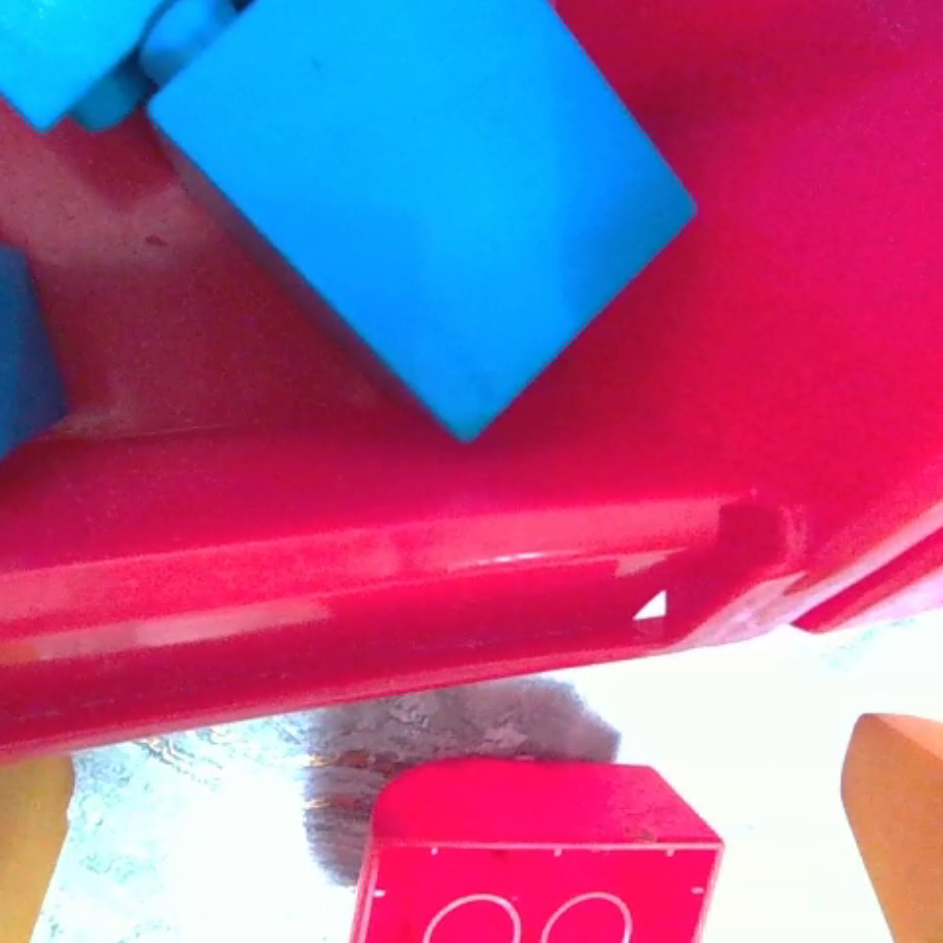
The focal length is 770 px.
Operator: What's the offset between my fingertips and the blue brick seen at x=439, y=158, per axis of my own frame? [inches] Round it.
Robot: left 0, up 3, forward 0
